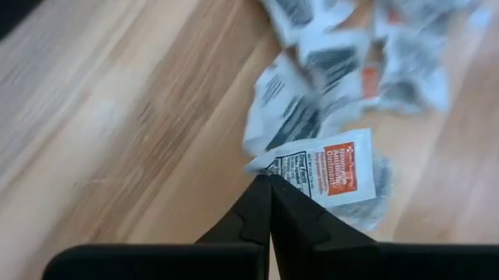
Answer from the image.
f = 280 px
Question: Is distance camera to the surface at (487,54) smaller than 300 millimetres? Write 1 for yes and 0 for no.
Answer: 1

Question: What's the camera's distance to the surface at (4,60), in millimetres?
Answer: The camera is 103 millimetres from the surface at (4,60).

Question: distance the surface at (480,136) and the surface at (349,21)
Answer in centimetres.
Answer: Approximately 12.2 centimetres.

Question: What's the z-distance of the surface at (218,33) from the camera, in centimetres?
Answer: Depth: 13.1 centimetres.

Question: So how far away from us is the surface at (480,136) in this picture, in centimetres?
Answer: About 18.6 centimetres.

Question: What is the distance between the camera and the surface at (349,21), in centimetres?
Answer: The depth is 15.1 centimetres.

